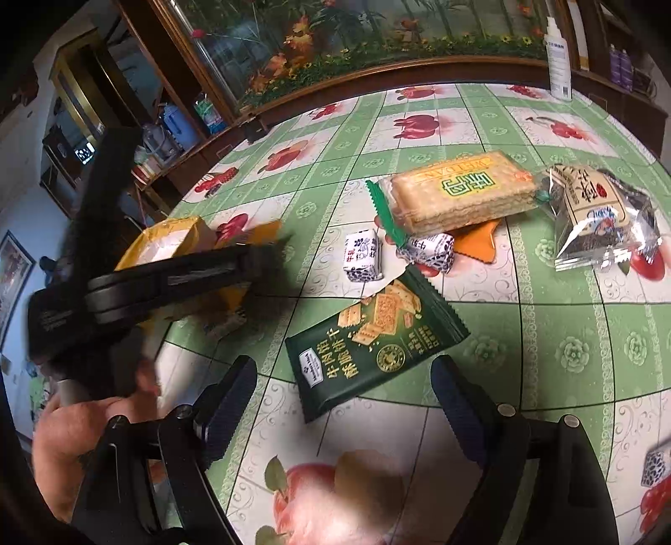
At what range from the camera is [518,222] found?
0.477ft

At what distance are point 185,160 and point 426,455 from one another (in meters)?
1.694

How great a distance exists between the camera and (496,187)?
0.117m

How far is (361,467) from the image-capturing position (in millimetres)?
101

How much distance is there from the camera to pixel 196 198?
41.4 cm

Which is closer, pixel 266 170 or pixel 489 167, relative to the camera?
pixel 489 167

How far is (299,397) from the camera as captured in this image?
134 millimetres

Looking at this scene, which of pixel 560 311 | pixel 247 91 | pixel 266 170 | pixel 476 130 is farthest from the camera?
pixel 247 91

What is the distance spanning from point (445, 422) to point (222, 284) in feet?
0.406

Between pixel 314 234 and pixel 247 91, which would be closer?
pixel 314 234

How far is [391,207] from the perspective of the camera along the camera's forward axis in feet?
0.458

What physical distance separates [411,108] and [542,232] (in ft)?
1.023

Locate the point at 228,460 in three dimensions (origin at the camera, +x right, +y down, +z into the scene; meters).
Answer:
(-0.070, 0.106, 0.122)

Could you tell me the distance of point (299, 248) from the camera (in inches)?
8.15

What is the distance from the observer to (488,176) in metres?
0.123

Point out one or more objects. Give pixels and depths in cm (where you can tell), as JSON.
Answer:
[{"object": "white bottle", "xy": [558, 54]}, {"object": "dark green cracker bag", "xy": [373, 339], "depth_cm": 12.9}, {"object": "clear noodle bag", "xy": [599, 214]}, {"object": "yellow cracker pack", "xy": [456, 197], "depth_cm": 12.2}]

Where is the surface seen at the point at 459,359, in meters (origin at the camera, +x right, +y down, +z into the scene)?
(0.058, 0.035, 0.115)

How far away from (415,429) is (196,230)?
10.54 inches
